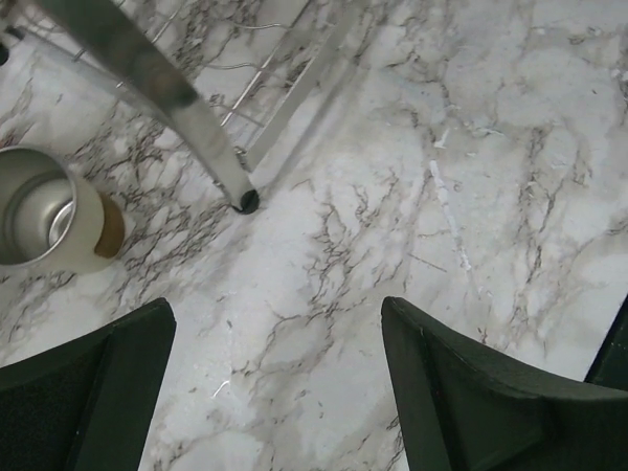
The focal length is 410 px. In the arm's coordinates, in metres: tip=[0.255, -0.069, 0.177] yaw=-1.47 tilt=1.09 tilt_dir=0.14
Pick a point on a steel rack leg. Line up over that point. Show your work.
Steel rack leg: pixel (167, 94)
Spot straight below the gripper: (301, 327)
Error right in the image ≈ -0.047 m
Error up in the image ≈ 0.089 m
Image right, in the arm's axes = (cos(yaw), sin(yaw)) = (cos(-1.47), sin(-1.47)) = (0.101, -0.995)
Image up, in the arm's axes = (-sin(yaw), cos(yaw)) = (0.995, 0.101)
Move = error right * image right + error up * image up = -0.047 * (0.101, -0.995) + 0.089 * (0.995, 0.101) = (0.084, 0.056) m
Goal = tip + move = (0.255, -0.069) + (0.084, 0.056) = (0.339, -0.013) m
Length of the move = sqrt(0.084^2 + 0.056^2) = 0.101 m
Lined up before moving (within 0.02 m)? 0.101 >= 0.02, so no
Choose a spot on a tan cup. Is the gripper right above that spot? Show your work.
Tan cup: pixel (31, 215)
Spot straight below the gripper: (301, 327)
Error right in the image ≈ -0.202 m
Error up in the image ≈ 0.083 m
Image right, in the arm's axes = (cos(yaw), sin(yaw)) = (cos(-1.47), sin(-1.47)) = (0.101, -0.995)
Image up, in the arm's axes = (-sin(yaw), cos(yaw)) = (0.995, 0.101)
Move = error right * image right + error up * image up = -0.202 * (0.101, -0.995) + 0.083 * (0.995, 0.101) = (0.062, 0.209) m
Goal = tip + move = (0.255, -0.069) + (0.062, 0.209) = (0.317, 0.140) m
Length of the move = sqrt(0.062^2 + 0.209^2) = 0.218 m
Lined up (within 0.02 m)? 0.218 >= 0.02, so no
